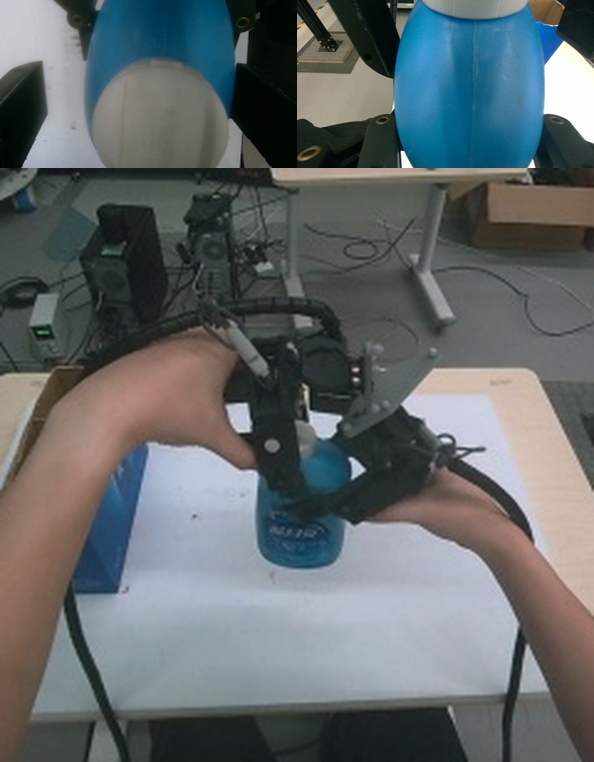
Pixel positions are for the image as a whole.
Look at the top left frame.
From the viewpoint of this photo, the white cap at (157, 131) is 4.7cm away.
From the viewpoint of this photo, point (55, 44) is 36.5cm away.
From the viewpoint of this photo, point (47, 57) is 37.0cm away.
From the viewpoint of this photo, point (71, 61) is 37.1cm away.
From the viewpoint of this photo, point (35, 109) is 10.7cm away.
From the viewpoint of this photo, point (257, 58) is 48.4cm away.
